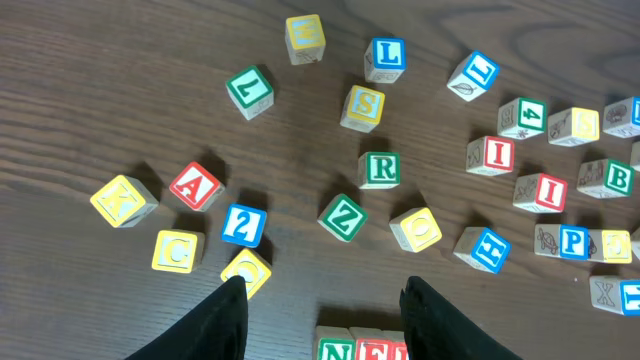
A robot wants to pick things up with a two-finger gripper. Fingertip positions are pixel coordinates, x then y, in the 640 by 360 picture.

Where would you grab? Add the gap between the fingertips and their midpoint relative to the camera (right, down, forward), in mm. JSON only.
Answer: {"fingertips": [[513, 226], [549, 163]], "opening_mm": 78, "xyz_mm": [209, 14, 322]}

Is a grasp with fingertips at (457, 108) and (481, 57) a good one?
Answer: Yes

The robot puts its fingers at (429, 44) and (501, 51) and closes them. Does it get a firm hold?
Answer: No

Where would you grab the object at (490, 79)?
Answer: [[445, 64], [487, 95]]

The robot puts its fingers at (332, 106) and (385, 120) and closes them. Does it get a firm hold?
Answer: Yes

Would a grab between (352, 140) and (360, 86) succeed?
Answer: Yes

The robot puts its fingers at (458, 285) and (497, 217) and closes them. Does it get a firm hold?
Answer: Yes

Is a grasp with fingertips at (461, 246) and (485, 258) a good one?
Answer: No

